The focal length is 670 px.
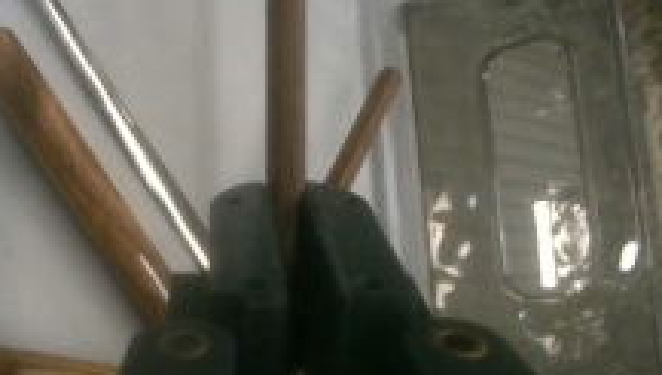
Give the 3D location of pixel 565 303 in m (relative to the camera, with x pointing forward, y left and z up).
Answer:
(0.215, -0.070, -0.035)

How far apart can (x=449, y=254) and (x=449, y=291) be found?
0.042ft

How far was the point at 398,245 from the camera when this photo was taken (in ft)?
0.798

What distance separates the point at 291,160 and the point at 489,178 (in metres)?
0.152

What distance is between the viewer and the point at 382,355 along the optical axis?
70mm

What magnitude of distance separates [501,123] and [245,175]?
0.301ft

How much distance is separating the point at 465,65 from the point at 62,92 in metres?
0.145

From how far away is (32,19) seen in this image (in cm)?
14.7

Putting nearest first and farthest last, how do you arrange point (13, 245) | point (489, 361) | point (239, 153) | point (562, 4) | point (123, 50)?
point (489, 361), point (13, 245), point (123, 50), point (239, 153), point (562, 4)

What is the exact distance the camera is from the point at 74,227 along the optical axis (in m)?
0.149

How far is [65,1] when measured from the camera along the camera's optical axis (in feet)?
0.507

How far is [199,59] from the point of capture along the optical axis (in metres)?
0.185

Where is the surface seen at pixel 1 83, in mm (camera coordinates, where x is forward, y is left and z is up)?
(126, 66, 21)

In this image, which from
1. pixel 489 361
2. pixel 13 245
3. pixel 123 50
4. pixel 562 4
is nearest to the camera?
pixel 489 361

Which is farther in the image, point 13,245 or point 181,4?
point 181,4

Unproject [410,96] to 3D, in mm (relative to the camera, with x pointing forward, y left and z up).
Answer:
(260, -29, 35)

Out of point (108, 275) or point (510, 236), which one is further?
point (510, 236)

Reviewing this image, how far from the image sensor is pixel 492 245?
232mm

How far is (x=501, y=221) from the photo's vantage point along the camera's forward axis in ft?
0.756

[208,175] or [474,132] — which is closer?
[208,175]

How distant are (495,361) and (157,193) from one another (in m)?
0.119

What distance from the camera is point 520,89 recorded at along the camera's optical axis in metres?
0.229

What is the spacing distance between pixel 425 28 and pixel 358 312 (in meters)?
0.203
